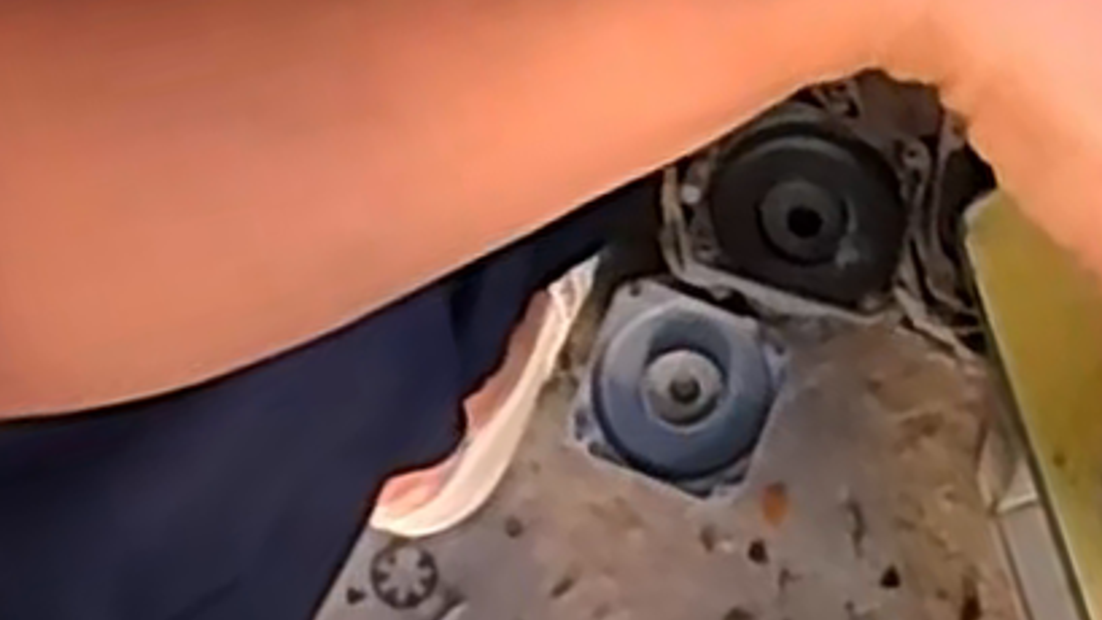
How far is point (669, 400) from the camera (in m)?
0.845
